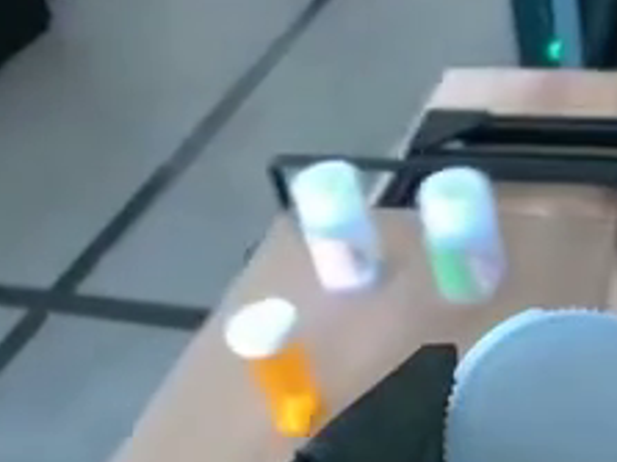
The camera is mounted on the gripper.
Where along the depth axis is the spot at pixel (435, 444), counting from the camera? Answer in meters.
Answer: roughly 0.08 meters
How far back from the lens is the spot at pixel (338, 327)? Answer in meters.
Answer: roughly 0.46 meters
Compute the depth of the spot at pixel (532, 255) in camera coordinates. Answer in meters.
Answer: roughly 0.67 meters
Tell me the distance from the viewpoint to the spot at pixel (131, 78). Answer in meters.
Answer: roughly 3.11 meters
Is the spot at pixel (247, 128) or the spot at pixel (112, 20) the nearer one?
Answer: the spot at pixel (247, 128)
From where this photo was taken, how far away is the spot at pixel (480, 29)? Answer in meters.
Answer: roughly 2.77 meters
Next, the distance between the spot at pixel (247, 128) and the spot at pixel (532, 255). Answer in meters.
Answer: roughly 2.03 meters
